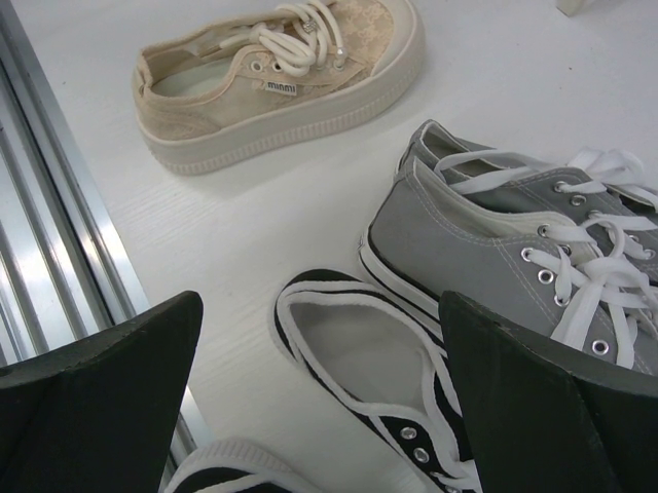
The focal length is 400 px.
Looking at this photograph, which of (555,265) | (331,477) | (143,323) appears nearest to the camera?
(143,323)

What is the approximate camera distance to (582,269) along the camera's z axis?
0.232 meters

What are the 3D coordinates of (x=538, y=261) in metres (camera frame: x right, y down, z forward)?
(0.124, 0.007, 0.236)

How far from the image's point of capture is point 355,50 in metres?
0.312

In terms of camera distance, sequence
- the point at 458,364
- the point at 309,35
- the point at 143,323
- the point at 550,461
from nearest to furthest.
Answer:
1. the point at 550,461
2. the point at 143,323
3. the point at 458,364
4. the point at 309,35

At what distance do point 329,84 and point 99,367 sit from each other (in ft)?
0.902

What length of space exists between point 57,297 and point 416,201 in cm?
28.3

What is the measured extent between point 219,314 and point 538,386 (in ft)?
0.849

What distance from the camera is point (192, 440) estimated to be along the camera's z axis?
0.286 m

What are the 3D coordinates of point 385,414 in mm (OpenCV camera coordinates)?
(29, 86, 210)

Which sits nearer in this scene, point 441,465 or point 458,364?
point 458,364

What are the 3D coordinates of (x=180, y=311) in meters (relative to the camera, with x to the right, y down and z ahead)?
(-0.048, 0.020, 0.129)

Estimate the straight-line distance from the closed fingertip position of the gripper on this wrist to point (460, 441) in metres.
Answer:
0.121

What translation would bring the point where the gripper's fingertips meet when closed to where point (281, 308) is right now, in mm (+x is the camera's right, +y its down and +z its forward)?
(-23, 13, 78)

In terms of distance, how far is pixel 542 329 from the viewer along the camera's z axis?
232 mm

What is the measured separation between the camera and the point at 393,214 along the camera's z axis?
0.850ft

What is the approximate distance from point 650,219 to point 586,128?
11.6 cm

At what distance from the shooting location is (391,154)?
34.2cm

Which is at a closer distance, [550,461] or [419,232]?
[550,461]

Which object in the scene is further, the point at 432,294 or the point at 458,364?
the point at 432,294

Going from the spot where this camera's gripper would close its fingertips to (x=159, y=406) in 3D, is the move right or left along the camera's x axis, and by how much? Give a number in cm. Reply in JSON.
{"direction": "left", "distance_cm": 4.4}

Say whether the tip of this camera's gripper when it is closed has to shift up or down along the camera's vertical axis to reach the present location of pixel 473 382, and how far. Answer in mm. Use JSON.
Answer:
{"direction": "down", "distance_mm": 19}

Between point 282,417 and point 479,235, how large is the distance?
7.27 inches

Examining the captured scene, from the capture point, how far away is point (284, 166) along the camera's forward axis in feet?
1.117

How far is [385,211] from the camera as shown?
26.5 centimetres

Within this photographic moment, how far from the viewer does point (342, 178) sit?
337 mm

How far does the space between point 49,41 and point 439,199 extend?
0.396 metres
